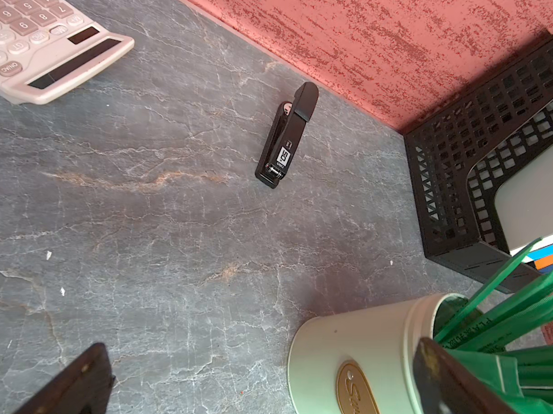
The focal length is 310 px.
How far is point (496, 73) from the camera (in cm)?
51.5
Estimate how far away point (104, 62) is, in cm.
28.2
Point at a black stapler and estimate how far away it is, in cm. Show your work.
Pixel: (293, 112)
Opposite edges: (264, 182), (307, 82)
Size in the image = √((307 - 264)² + (182 - 82)²) = 109 px
Actual size ≈ 14.6 cm
Distance = focal length · actual size / size in the image = 310 · 14.6 / 109 = 41.5 cm
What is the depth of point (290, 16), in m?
0.49
